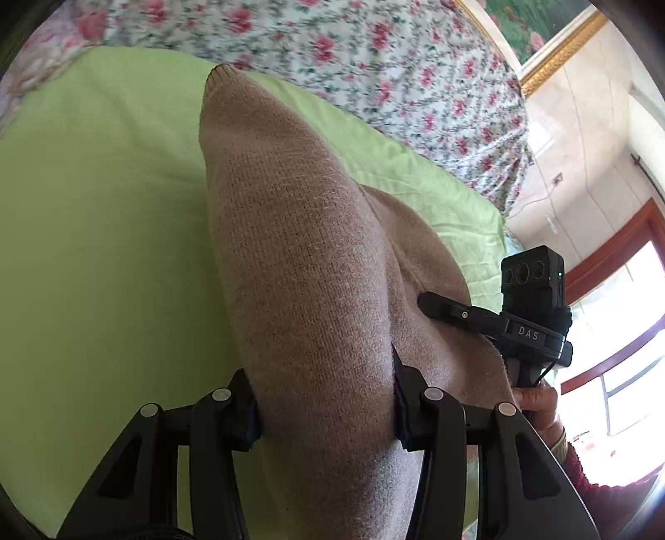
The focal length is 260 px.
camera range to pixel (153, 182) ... 19.2 cm.
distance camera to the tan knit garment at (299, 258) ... 8.9 cm.
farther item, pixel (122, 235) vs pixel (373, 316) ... Pixel (122, 235).
